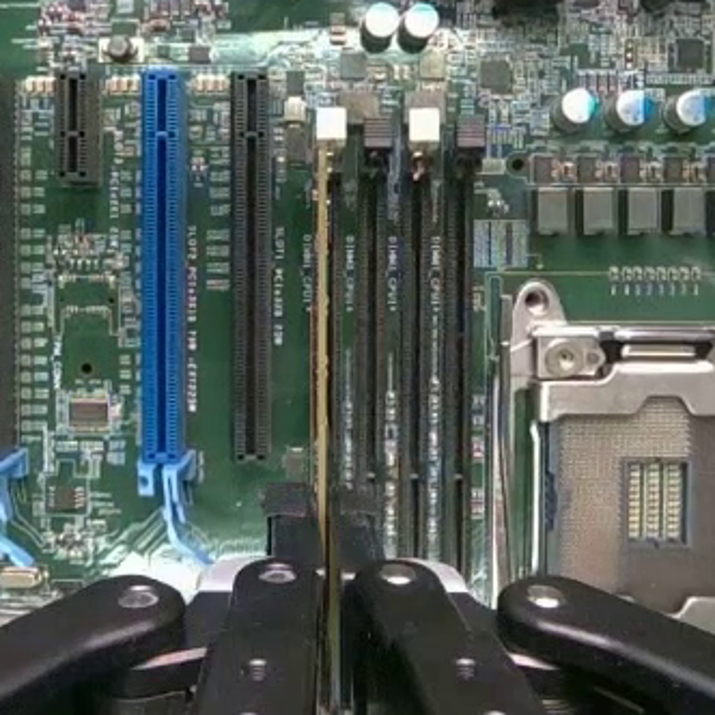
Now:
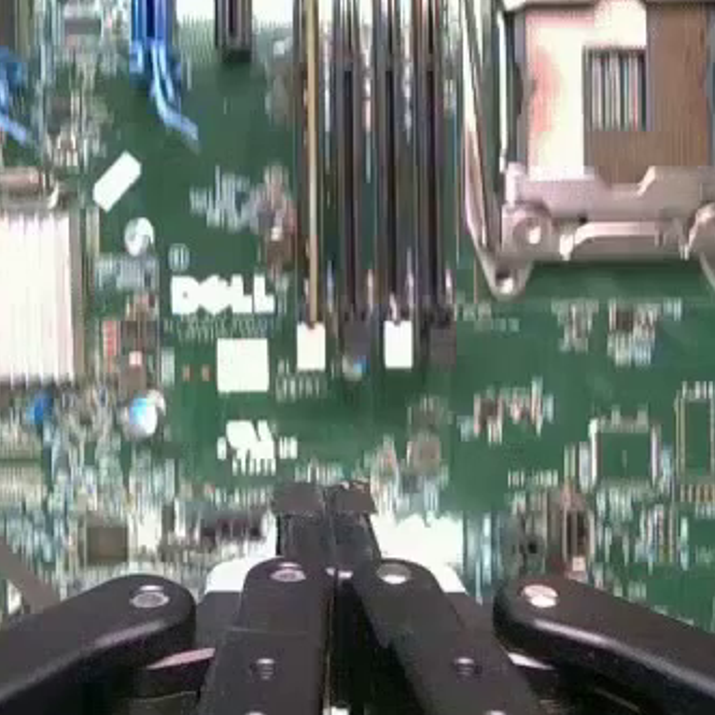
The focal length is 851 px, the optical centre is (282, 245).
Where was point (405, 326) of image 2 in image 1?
out of view
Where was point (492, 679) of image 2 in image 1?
on the gripper
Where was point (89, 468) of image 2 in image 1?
out of view
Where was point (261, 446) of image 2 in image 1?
out of view
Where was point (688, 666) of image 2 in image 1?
on the gripper
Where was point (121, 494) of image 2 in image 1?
out of view
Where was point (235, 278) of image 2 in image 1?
hidden
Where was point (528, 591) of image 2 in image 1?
on the gripper
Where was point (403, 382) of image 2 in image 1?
out of view
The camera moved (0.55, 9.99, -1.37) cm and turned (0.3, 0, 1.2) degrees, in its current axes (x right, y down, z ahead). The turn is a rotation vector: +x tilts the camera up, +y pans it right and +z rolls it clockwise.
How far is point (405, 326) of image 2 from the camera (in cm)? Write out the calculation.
Match in image 1: out of view, so can't triangulate
Estimated depth ≈ 21.5 cm
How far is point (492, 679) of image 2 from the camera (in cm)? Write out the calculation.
Match in image 1: it moves with the camera, so can't triangulate
Estimated depth ≈ 8.2 cm
